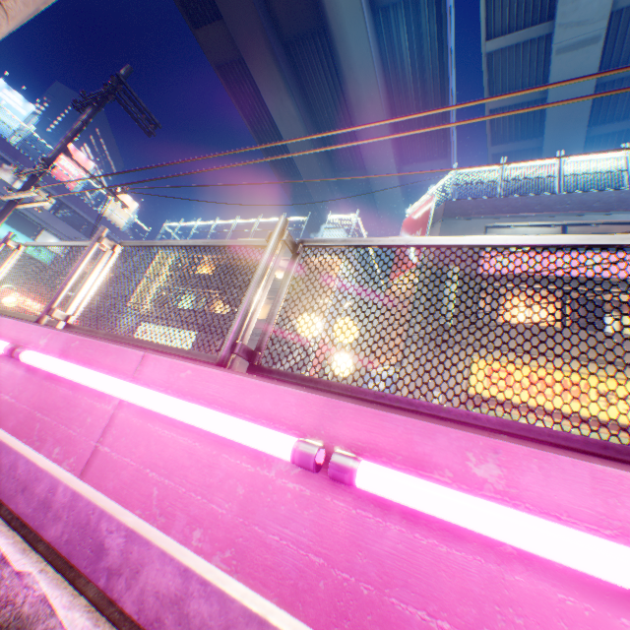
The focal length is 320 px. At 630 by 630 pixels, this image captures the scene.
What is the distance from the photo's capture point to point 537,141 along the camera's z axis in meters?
22.1

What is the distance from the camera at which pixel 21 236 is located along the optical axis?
27656mm

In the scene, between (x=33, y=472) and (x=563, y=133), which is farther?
(x=563, y=133)

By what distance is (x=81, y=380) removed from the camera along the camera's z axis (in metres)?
1.71

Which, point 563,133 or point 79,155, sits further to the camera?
point 79,155

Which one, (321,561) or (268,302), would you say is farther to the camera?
(268,302)

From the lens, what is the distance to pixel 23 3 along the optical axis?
10.3ft

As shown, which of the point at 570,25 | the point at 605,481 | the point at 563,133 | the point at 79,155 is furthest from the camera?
the point at 79,155

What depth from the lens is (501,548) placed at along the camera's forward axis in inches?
36.5

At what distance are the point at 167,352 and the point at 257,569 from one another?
1847mm

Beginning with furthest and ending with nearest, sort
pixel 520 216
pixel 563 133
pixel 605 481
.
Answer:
pixel 563 133 > pixel 520 216 > pixel 605 481

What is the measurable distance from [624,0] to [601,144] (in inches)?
331

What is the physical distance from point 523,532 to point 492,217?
15.4 meters

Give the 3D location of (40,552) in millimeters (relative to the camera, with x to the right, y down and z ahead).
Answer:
(-855, 741, 982)

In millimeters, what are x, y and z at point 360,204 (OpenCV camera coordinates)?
(5054, -12228, 34781)

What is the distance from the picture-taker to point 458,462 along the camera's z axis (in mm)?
1066

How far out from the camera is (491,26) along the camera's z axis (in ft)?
58.6

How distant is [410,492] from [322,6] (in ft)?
86.1

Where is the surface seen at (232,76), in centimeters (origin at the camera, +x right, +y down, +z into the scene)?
(-686, -1993, 2630)

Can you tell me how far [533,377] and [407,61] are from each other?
22520 millimetres

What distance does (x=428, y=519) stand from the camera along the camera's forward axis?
102cm

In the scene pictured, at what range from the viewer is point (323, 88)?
81.1 feet

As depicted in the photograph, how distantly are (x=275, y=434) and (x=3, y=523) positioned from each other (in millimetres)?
969
